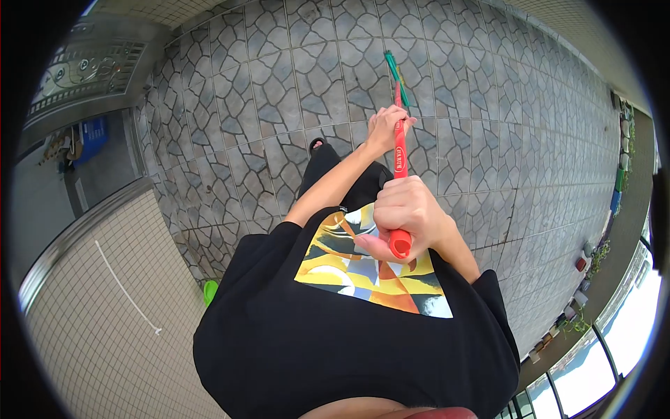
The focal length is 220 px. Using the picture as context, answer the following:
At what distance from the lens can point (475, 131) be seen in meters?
1.268

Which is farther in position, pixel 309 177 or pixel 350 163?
pixel 309 177

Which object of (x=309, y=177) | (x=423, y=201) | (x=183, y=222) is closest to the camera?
(x=423, y=201)

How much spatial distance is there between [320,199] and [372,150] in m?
0.159

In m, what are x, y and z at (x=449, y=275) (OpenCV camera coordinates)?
(0.168, 0.082, 0.292)

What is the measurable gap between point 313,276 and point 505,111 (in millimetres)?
1874

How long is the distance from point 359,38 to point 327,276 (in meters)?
1.471

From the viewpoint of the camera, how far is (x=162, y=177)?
133.7 centimetres

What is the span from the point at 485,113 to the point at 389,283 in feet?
5.364

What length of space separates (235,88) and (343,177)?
127.4 cm

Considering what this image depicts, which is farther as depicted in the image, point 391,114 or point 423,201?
point 391,114

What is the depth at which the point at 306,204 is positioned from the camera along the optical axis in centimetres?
39.3

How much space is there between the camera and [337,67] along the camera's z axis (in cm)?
109.3

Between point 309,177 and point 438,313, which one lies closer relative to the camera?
point 438,313

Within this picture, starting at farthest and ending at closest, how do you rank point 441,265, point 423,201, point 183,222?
point 183,222
point 441,265
point 423,201

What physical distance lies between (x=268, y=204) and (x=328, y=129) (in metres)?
0.688

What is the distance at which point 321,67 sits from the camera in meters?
1.093

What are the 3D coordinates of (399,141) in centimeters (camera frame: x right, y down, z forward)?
(11.3, -15.3, 37.6)

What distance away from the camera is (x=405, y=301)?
23.3 centimetres

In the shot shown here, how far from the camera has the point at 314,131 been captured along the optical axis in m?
1.293

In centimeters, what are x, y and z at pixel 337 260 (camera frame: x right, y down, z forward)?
(-0.3, 4.7, 25.9)

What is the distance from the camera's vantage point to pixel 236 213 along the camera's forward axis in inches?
60.89

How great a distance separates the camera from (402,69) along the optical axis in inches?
43.22
